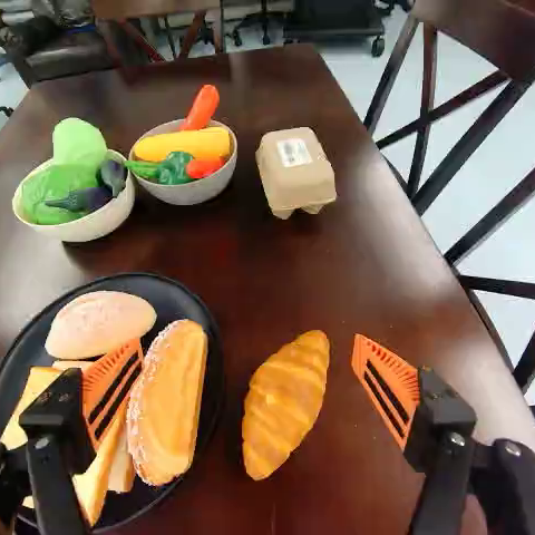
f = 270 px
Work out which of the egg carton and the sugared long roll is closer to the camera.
sugared long roll
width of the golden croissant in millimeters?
65
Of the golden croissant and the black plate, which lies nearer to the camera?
golden croissant
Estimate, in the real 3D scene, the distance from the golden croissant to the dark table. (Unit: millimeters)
192
